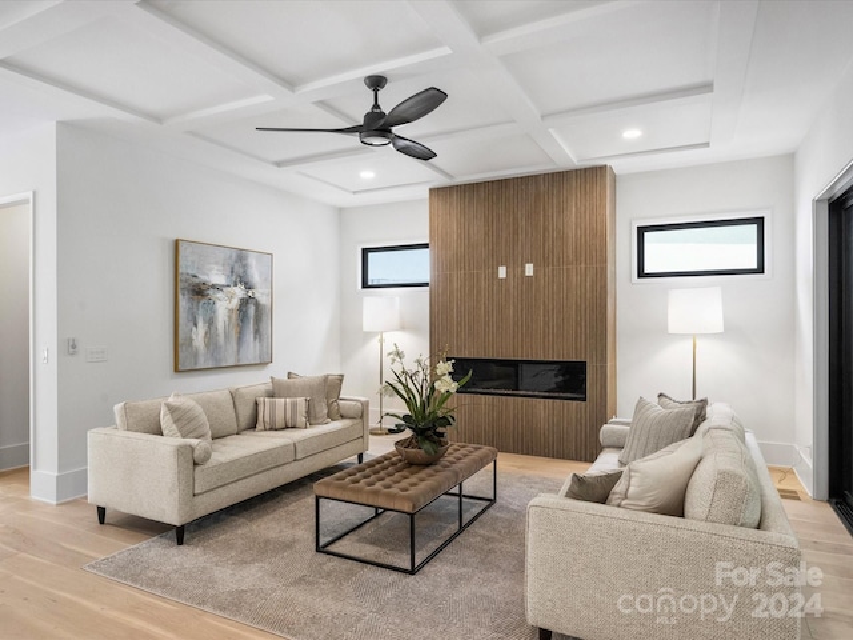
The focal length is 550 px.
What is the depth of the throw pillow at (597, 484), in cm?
221.7
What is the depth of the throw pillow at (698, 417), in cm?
322.1
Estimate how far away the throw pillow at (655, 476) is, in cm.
207.6
